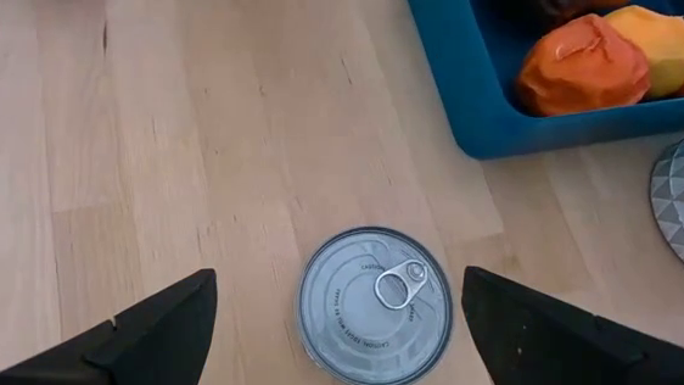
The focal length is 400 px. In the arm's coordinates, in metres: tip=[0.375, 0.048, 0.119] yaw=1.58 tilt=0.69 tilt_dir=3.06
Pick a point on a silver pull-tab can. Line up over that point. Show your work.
Silver pull-tab can: pixel (376, 303)
Where the gripper would land: (309, 317)
Error right in the image ≈ 0.035 m
Error up in the image ≈ 0.008 m
Image right, in the arm's axes = (cos(yaw), sin(yaw)) = (cos(1.58), sin(1.58)) = (-0.009, 1.000)
Image up, in the arm's axes = (-sin(yaw), cos(yaw)) = (-1.000, -0.009)
Move = error right × image right + error up × image up = 0.035 × (-0.009, 1.000) + 0.008 × (-1.000, -0.009) = (-0.008, 0.035) m
Goal = tip + move = (0.375, 0.048) + (-0.008, 0.035) = (0.367, 0.083) m
Length of the move = √((-0.008)² + 0.035²) = 0.036 m
Lined up before moving (within 0.02 m)? 0.036 ≥ 0.02, so no
